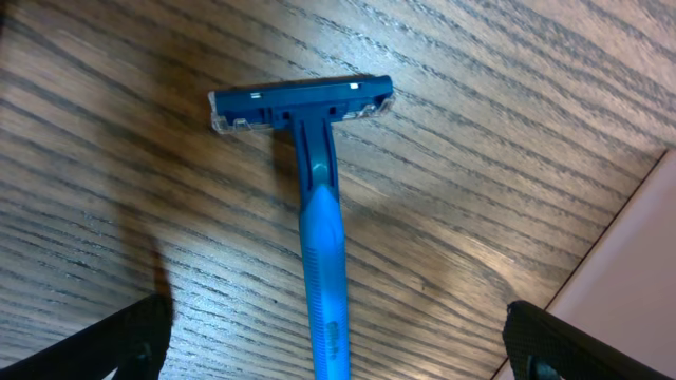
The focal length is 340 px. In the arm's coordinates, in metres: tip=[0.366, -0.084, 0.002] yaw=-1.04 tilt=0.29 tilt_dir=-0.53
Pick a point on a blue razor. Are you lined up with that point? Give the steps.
Blue razor: pixel (297, 107)
Going straight down, the gripper lands at: (335, 312)
Gap right in the image ≈ -0.009 m
Gap up in the image ≈ 0.055 m
Image right, in the arm's axes = (cos(yaw), sin(yaw)) = (cos(-1.04), sin(-1.04)) = (0.506, -0.862)
Image up, in the arm's axes = (-sin(yaw), cos(yaw)) = (0.862, 0.506)
Move = gap right · image right + gap up · image up = -0.009 · (0.506, -0.862) + 0.055 · (0.862, 0.506) = (0.043, 0.036) m
New position = tip + move = (0.366, -0.084) + (0.043, 0.036) = (0.409, -0.048) m
Distance to move = √(0.043² + 0.036²) = 0.056 m
Lined up (within 0.02 m)? 0.056 ≥ 0.02, so no
